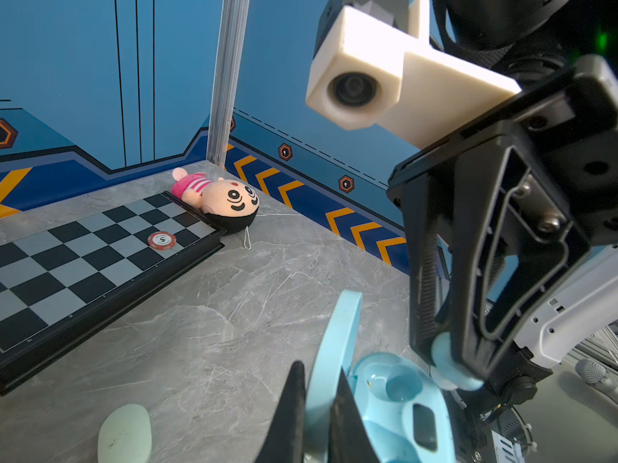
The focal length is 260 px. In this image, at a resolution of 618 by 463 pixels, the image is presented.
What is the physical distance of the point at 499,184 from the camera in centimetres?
9.4

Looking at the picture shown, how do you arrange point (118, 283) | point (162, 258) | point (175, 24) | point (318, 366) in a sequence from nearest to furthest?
point (318, 366) < point (118, 283) < point (162, 258) < point (175, 24)

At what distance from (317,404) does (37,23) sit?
0.59 meters

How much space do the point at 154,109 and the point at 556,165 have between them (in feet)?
2.31

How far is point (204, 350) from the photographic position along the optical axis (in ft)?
1.18

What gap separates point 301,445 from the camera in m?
0.06

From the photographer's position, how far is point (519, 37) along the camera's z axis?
0.441ft

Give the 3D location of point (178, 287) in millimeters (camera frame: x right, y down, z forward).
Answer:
(-207, 82, 420)

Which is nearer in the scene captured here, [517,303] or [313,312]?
[517,303]

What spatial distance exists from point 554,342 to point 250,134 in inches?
30.04

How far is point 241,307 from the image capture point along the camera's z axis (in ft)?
1.41

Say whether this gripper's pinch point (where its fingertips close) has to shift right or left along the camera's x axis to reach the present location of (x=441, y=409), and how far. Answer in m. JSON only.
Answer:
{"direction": "right", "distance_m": 0.051}

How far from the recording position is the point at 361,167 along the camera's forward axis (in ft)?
2.20

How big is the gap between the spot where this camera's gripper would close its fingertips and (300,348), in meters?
0.34

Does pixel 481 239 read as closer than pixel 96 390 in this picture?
Yes

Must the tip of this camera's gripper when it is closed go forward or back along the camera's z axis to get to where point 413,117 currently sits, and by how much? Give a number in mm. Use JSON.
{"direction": "forward", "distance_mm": 30}

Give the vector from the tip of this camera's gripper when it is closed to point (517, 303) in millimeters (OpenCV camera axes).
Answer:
(82, -22, 7)

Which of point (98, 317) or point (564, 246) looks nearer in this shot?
point (564, 246)

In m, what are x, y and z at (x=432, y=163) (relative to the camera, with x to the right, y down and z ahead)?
(0.062, -0.032, 0.127)

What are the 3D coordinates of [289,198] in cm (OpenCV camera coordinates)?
(-5.9, -9.5, 79.0)

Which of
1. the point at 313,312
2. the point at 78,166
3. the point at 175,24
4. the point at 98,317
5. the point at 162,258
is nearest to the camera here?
the point at 98,317

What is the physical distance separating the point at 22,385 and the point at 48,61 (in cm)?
42.5

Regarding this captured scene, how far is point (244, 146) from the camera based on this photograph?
0.79m

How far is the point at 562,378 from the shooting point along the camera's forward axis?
54.8cm

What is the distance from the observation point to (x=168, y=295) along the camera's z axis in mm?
404

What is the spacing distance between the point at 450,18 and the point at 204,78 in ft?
2.24

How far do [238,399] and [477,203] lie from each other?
34.4 cm
